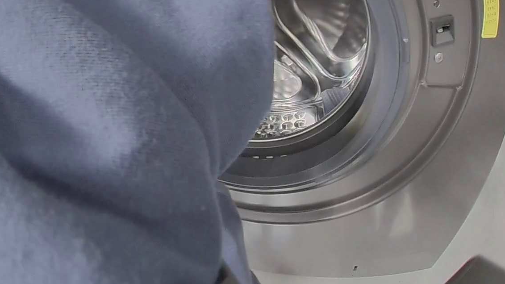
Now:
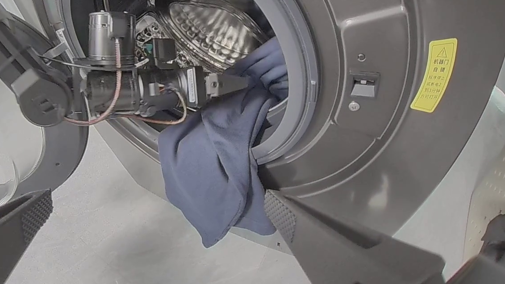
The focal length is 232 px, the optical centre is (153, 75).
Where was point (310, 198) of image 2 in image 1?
[402, 189]
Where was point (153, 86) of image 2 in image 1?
moved
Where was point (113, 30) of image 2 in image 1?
moved
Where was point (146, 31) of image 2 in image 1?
hidden
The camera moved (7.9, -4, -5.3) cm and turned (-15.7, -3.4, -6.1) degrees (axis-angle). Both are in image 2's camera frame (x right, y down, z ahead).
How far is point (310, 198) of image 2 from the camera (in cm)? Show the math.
In image 1: (402, 189)
Lens distortion: too large to triangulate
Depth by eye ≈ 22.2 cm
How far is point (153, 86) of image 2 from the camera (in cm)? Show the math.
In image 1: it moved, so can't triangulate
Depth by eye ≈ 26.5 cm
